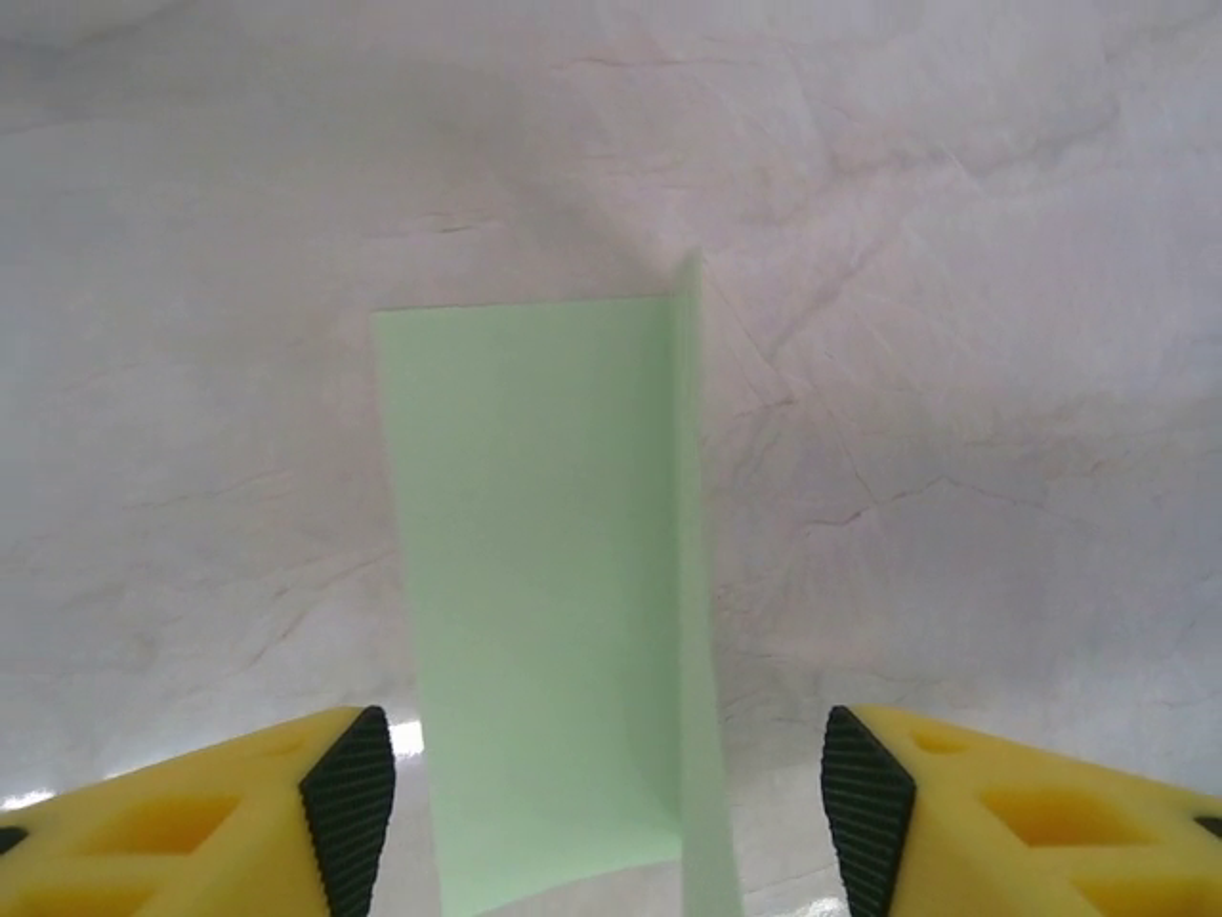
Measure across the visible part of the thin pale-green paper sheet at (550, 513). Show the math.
Real size ≈ 19.0 cm
Opposite edges: (536, 303), (575, 879)
Size in pixels = √((575 − 536)² + (879 − 303)²) = 577 px
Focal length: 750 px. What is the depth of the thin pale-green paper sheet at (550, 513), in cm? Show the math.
Distance = focal length × real size / size in pixels = 750 × 19.0 / 577 = 24.7 cm
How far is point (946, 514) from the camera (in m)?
0.30
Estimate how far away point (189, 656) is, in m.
0.20
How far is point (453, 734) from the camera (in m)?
0.23
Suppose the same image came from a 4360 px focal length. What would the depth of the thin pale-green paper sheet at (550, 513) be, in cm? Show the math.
Distance = focal length × real size / size in pixels = 4360 × 19.0 / 577 = 143.6 cm
